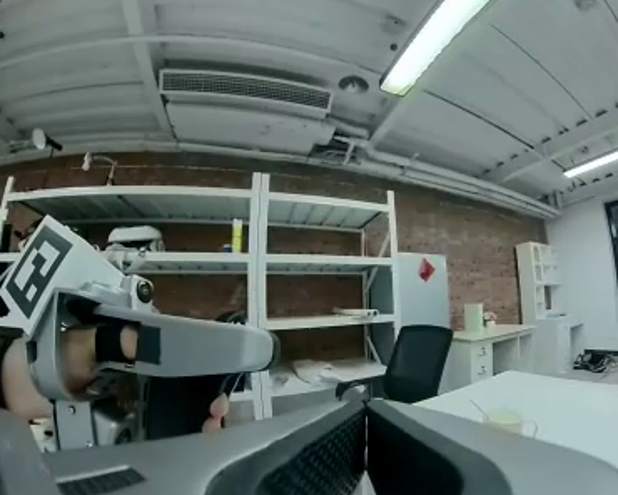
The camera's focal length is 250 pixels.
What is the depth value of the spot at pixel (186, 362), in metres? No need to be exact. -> 0.13m.
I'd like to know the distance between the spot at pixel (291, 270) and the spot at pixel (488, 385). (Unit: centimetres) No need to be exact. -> 176cm.
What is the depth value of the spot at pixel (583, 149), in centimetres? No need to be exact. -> 194cm.
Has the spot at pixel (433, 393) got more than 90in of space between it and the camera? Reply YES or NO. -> NO.
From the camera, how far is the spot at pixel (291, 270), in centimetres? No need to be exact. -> 222cm.
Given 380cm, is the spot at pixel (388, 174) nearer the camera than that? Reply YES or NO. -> YES.
